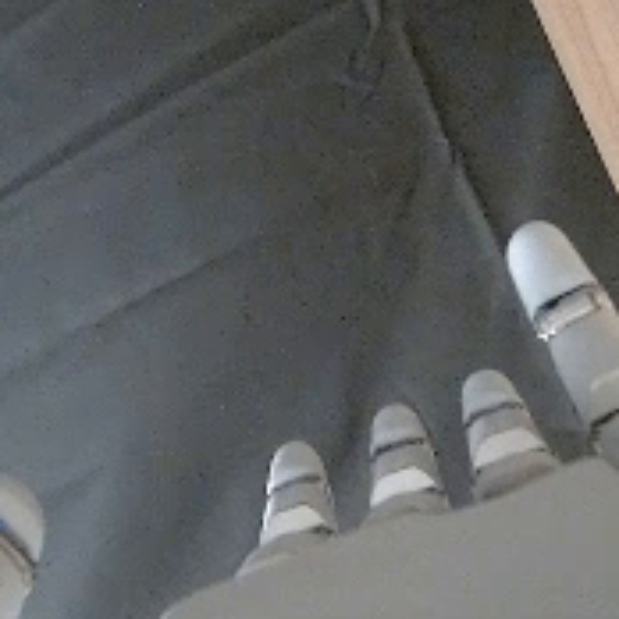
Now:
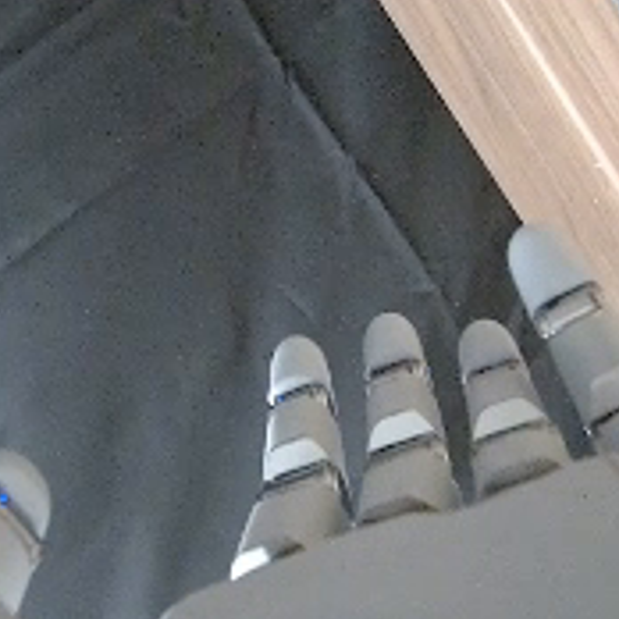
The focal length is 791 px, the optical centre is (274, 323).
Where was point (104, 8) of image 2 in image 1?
[271, 57]
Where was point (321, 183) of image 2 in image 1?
[472, 284]
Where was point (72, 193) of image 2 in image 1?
[202, 245]
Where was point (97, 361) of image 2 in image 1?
[195, 425]
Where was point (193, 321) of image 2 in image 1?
[304, 406]
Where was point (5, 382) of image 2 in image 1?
[97, 426]
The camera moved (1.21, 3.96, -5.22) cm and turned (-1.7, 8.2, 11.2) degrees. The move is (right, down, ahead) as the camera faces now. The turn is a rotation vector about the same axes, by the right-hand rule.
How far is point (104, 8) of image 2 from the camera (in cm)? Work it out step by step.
Same point in image 1: (271, 57)
Lens distortion: small, but non-square pixels can throw off triangulation
Depth ~ 56.7 cm
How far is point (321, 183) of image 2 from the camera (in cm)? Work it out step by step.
Same point in image 1: (472, 284)
Lens distortion: small, but non-square pixels can throw off triangulation
Depth ~ 59.6 cm
